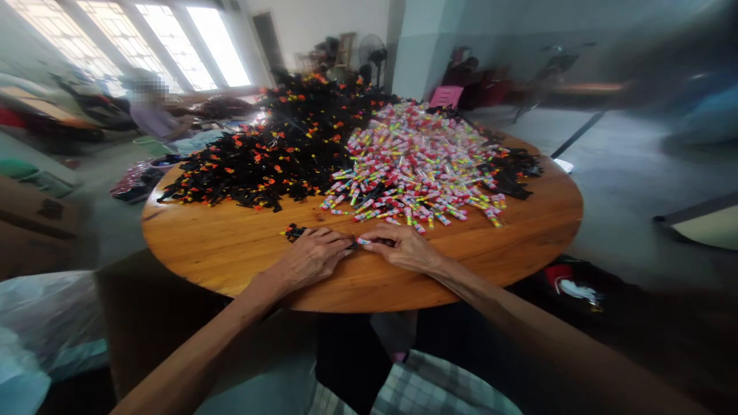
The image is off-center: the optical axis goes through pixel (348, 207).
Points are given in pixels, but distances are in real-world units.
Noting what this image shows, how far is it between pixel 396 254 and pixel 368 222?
137mm

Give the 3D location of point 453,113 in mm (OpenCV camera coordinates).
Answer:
(357, -423, 611)

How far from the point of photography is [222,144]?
1.858ft

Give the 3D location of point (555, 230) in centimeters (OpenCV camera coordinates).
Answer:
(39.0, 5.8, 33.9)

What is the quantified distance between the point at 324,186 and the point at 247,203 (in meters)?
0.20

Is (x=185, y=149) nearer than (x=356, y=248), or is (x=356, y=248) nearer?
(x=356, y=248)

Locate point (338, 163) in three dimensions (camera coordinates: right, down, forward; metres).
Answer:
(-0.026, -0.145, 0.448)

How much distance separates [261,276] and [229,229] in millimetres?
204

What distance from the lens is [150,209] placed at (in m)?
0.47

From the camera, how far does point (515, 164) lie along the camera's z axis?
50.7cm

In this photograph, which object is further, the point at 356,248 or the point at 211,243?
the point at 211,243

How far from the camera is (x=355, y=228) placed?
1.212 ft

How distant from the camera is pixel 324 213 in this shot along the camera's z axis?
0.41 m

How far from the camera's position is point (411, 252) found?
24.8 cm

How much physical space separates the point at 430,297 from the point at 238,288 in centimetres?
29.6

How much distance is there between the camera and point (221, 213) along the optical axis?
43.1cm

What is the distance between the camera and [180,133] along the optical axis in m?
1.61

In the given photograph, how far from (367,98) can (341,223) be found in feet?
1.68

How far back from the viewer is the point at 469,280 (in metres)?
0.23

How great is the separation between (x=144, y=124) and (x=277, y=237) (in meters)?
2.20
